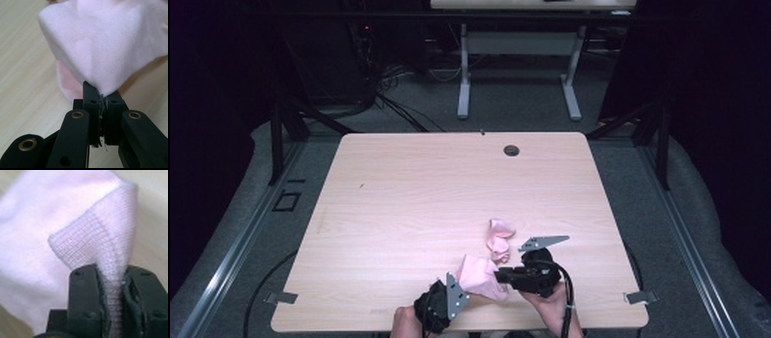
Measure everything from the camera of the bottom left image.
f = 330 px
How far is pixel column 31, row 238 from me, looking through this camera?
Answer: In this image, the depth of pixel column 31, row 238 is roughly 0.12m.
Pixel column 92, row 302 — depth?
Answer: The estimated depth of pixel column 92, row 302 from the camera is 0.08m.
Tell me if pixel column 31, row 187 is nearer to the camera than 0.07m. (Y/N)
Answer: N
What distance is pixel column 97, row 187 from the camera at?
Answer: From the lens, pixel column 97, row 187 is about 0.12m away.
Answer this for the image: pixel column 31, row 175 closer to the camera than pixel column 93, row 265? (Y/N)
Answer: N
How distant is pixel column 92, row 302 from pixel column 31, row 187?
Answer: The real-world distance between pixel column 31, row 187 and pixel column 92, row 302 is approximately 0.06m.
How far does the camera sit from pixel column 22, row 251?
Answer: From where the picture was taken, pixel column 22, row 251 is about 0.12m away.
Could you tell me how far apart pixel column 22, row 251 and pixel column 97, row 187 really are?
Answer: The Euclidean distance from pixel column 22, row 251 to pixel column 97, row 187 measures 0.04m.
